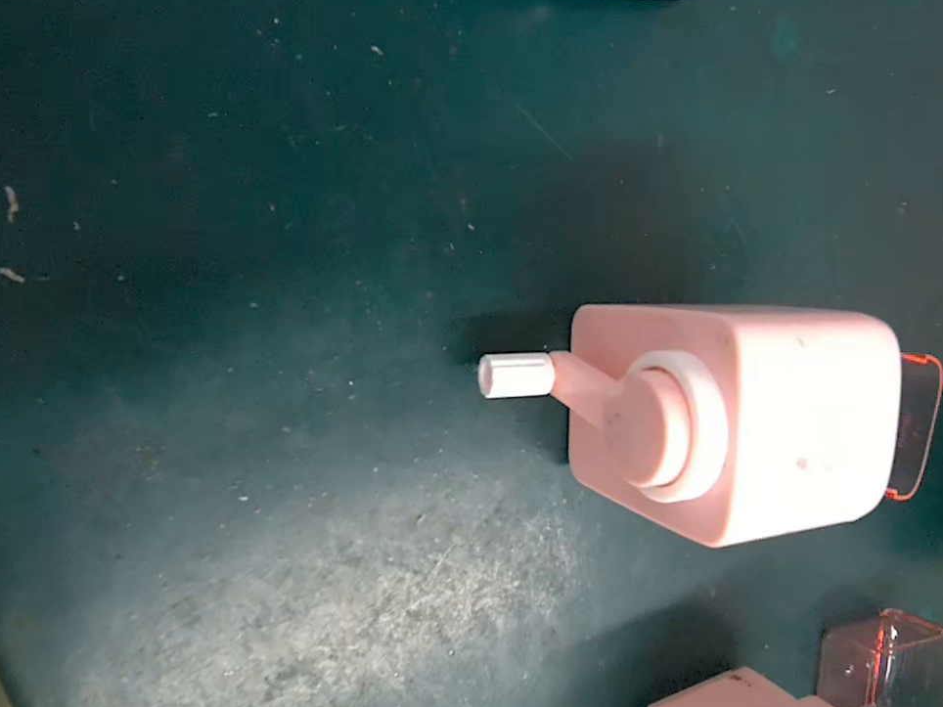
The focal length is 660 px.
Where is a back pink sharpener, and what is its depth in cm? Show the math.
Pixel: (734, 421)
Edges: (687, 536), (691, 307)
Apparent size = sqrt((691 - 687)^2 + (536 - 307)^2) = 229 px
Physical size: about 5.4 cm
Depth = focal length * physical size / apparent size = 660 * 5.4 / 229 = 15.6 cm
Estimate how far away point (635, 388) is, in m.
0.160
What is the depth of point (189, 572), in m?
0.166
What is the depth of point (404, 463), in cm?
19.1
